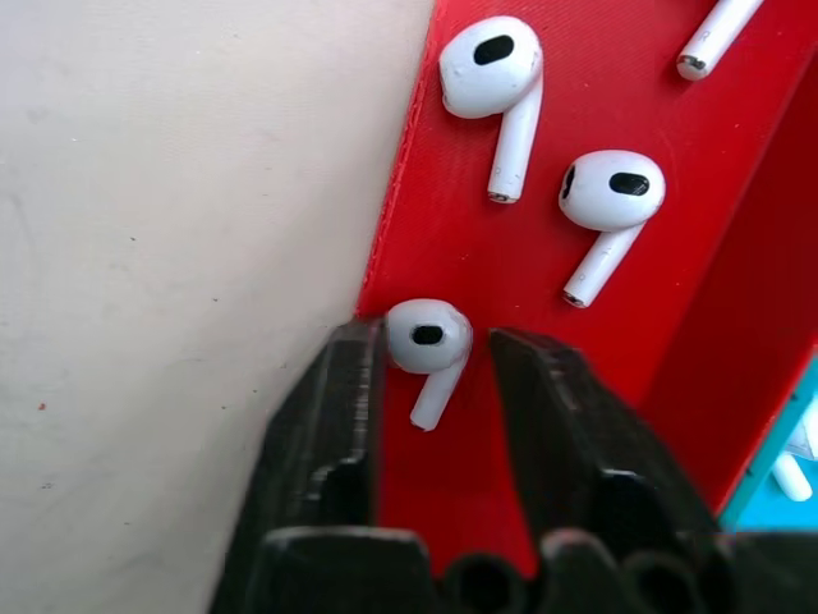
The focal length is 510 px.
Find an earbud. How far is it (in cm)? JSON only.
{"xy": [492, 60], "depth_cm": 8.2}
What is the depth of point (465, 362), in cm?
10.7
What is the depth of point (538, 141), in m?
0.10
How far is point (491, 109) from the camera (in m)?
0.09
